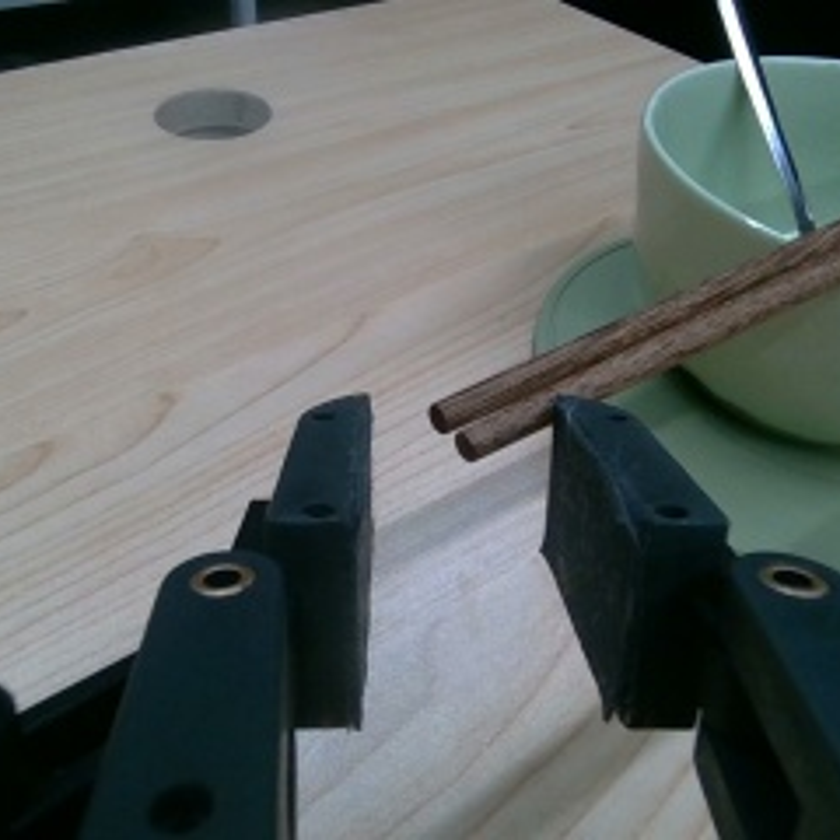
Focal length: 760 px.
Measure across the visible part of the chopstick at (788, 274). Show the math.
True size ≈ 1.0 cm
Endpoints: (777, 248), (800, 299)
Size in pixels = √((800 - 777)² + (299 - 248)²) = 56 px
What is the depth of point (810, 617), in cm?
6.3
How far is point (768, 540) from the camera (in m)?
0.180
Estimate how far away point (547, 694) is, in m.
0.155
